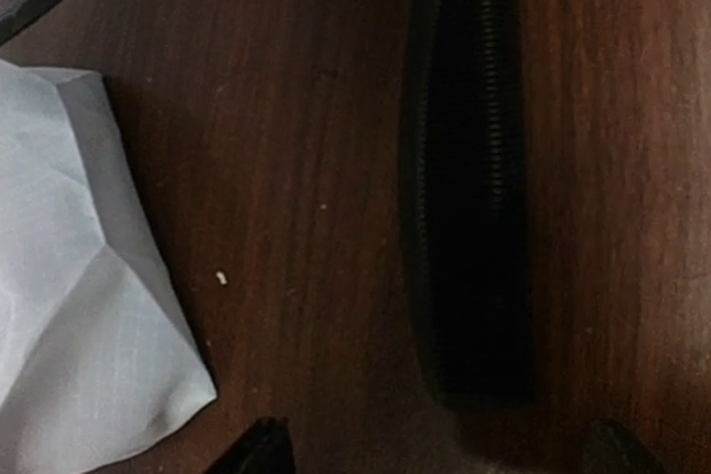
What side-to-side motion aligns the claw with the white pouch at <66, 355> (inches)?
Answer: left: 4.1 inches
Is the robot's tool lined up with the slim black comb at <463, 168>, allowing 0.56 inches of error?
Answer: no
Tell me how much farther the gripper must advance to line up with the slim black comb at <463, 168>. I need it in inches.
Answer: approximately 2.5 inches
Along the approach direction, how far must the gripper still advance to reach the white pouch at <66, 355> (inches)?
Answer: approximately 1.0 inches
